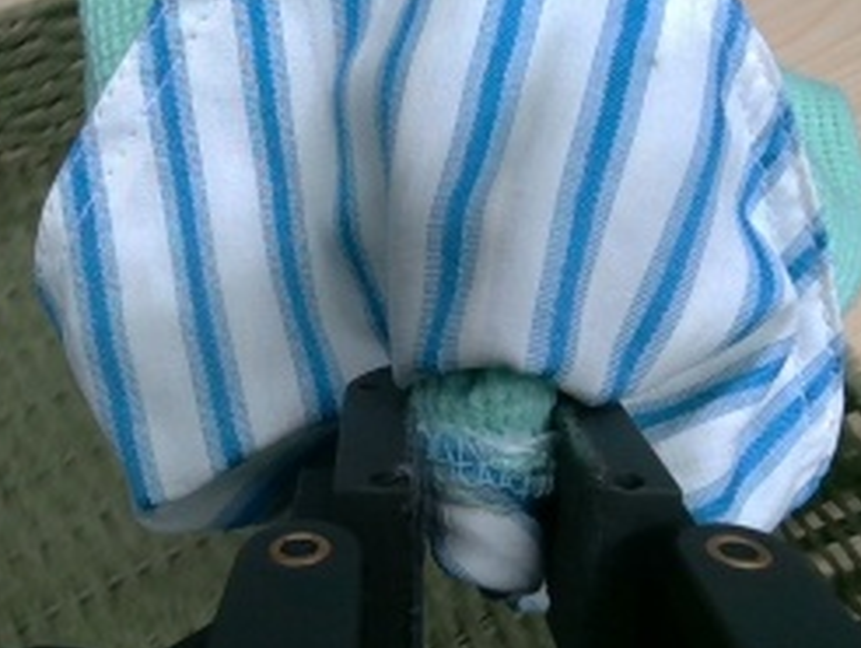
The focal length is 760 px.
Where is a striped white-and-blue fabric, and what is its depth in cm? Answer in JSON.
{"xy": [428, 166], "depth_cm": 8.5}
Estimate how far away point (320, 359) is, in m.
0.103
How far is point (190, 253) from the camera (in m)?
0.095
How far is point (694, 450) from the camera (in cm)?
9.7
